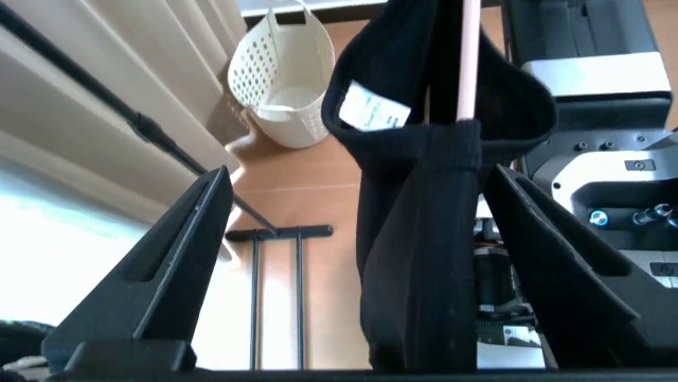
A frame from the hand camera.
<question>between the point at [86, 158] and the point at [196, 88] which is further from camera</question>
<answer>the point at [196, 88]</answer>
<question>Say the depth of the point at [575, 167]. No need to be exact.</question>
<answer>0.37 m</answer>
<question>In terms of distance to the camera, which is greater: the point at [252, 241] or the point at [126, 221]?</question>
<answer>the point at [252, 241]</answer>
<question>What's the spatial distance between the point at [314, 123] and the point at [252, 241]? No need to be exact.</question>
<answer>0.51 m</answer>
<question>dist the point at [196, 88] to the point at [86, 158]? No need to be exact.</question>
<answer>0.48 m</answer>
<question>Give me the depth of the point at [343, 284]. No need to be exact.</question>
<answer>1.26 m</answer>
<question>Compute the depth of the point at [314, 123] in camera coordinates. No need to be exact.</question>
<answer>1.25 m</answer>
